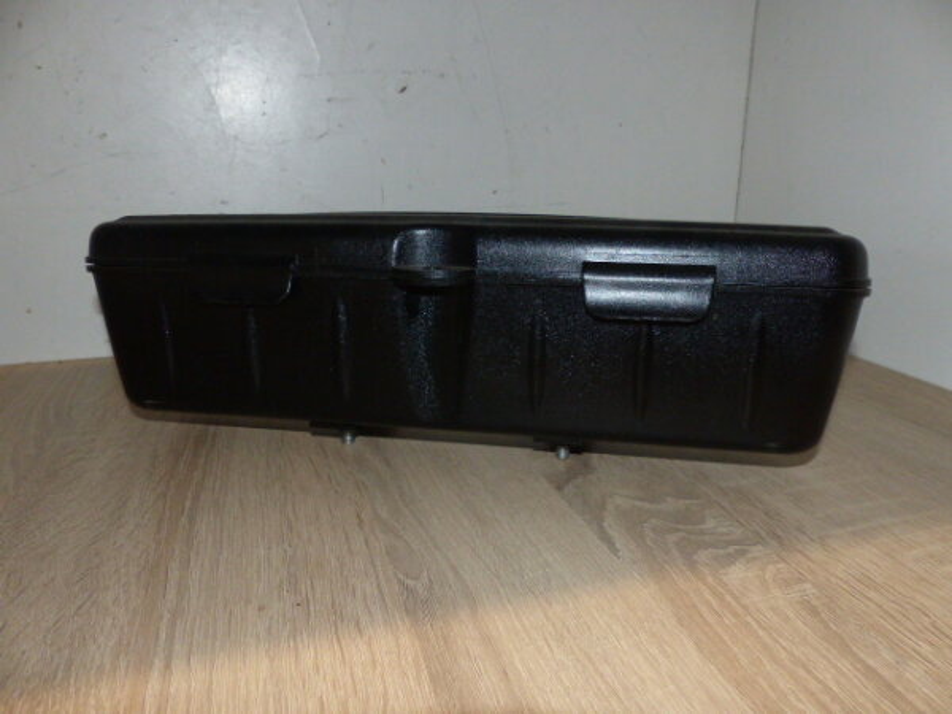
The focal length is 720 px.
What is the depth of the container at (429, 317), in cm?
43.8
